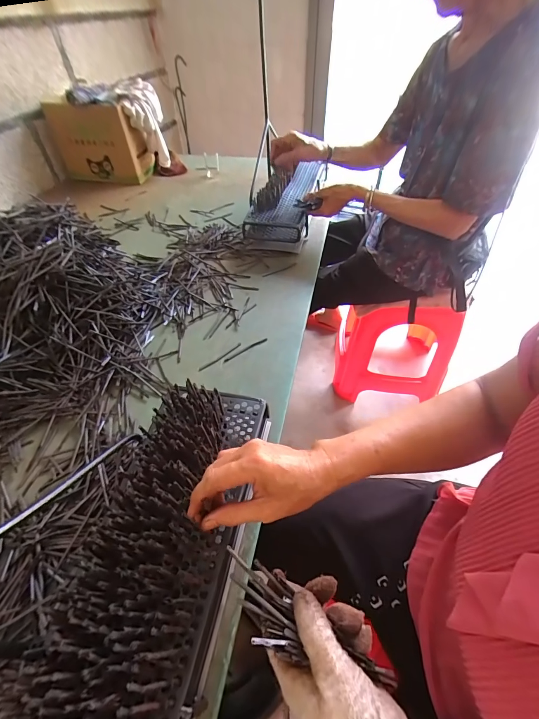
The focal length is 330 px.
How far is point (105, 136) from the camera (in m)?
1.124
